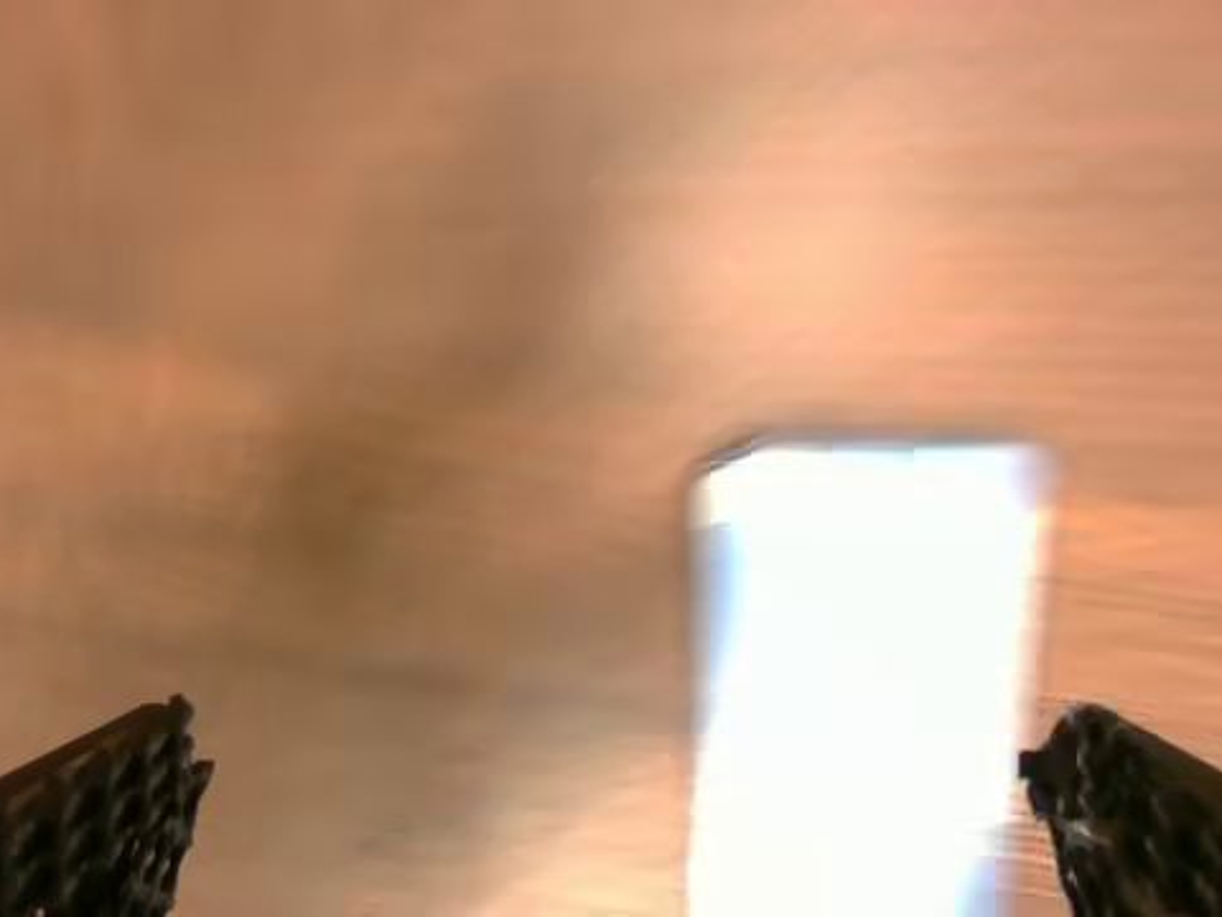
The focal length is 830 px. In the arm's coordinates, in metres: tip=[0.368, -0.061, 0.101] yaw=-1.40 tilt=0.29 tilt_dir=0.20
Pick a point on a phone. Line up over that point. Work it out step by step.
Phone: at (869, 543)
Spot straight below the gripper: (591, 523)
Offset right in the image ≈ 0.068 m
Offset up in the image ≈ -0.004 m
Image right, in the arm's axes = (cos(yaw), sin(yaw)) = (cos(-1.40), sin(-1.40)) = (0.170, -0.985)
Image up, in the arm's axes = (-sin(yaw), cos(yaw)) = (0.985, 0.170)
Move = offset right · image right + offset up · image up = 0.068 · (0.170, -0.985) + (-0.004) · (0.985, 0.170) = (0.008, -0.068) m
Goal = tip + move = (0.368, -0.061) + (0.008, -0.068) = (0.376, -0.129) m
Distance to move = √(0.008² + (-0.068)²) = 0.068 m
Lined up before the move (within 0.02 m)? 0.068 ≥ 0.02, so no
